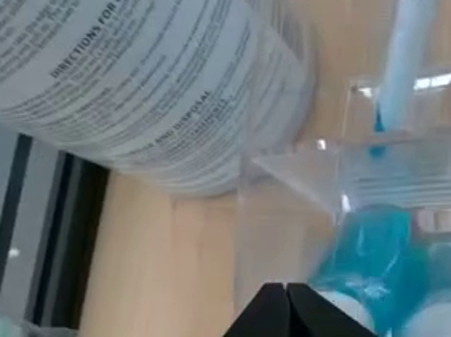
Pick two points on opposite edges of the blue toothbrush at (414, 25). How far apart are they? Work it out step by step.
Actual size ≈ 1.0 cm
Edges: (393, 20), (431, 29)
Size in pixels = √((431 - 393)² + (29 - 20)²) = 39 px
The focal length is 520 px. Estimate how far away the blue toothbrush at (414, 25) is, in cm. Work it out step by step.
Depth = focal length · actual size / size in pixels = 520 · 1.0 / 39 = 13.3 cm
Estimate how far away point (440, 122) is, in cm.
20.1
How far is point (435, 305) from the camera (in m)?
0.119
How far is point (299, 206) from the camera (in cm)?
22.2
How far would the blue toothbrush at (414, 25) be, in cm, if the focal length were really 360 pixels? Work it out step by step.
Depth = focal length · actual size / size in pixels = 360 · 1.0 / 39 = 9.2 cm
